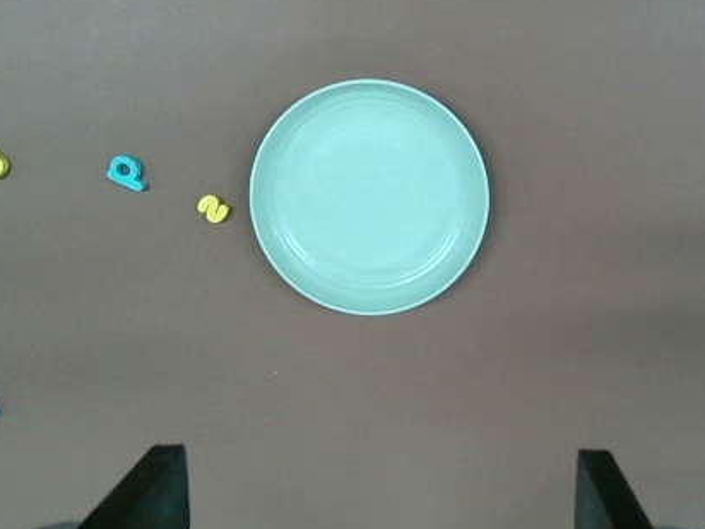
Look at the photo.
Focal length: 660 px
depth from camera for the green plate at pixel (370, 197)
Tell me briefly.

That's 567 mm.

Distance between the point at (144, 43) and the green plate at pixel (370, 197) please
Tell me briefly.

My estimate is 226 mm.

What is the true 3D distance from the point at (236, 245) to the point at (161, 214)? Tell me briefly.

I get 70 mm.

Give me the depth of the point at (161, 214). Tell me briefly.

600 mm from the camera.

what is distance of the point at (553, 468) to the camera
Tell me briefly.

Somewhere near 623 mm.

